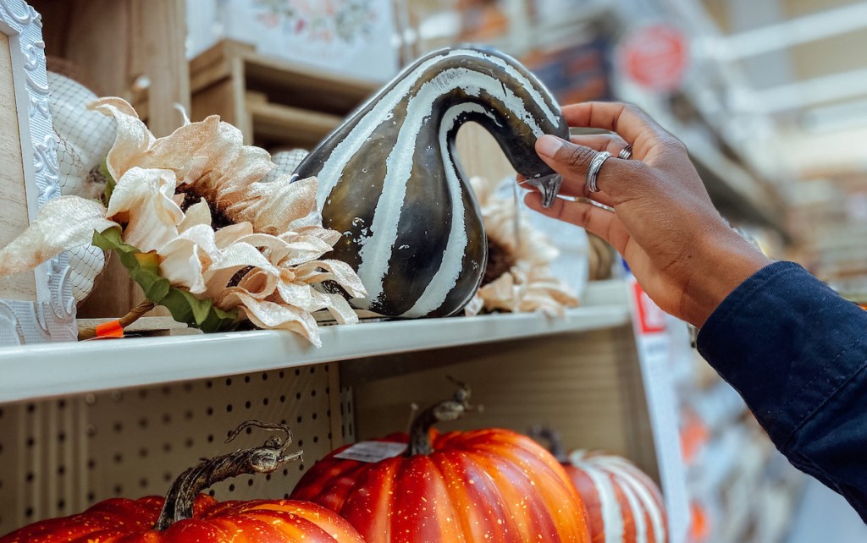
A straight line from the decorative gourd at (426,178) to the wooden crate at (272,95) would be 42.7 centimeters long.
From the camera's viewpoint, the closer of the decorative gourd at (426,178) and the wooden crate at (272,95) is the decorative gourd.
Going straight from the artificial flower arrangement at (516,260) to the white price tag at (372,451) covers 21.5 centimeters.
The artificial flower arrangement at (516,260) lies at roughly 84.2 centimeters from the camera.
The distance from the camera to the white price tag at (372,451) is 76.5 centimeters.
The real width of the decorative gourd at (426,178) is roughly 21.0 centimeters.
